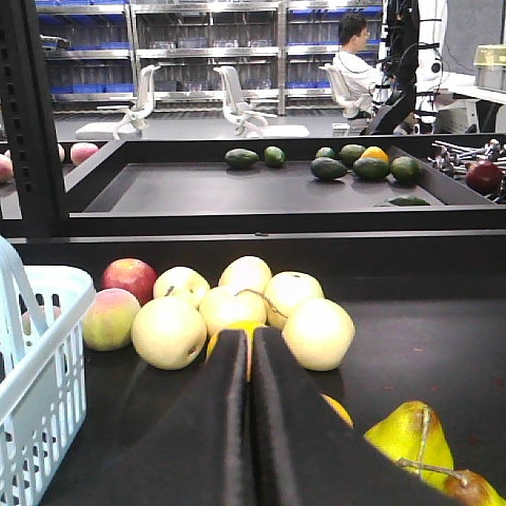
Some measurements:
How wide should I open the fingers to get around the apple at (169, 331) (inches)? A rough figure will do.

roughly 3 in

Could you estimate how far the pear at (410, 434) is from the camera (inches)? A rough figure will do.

16 in or so.

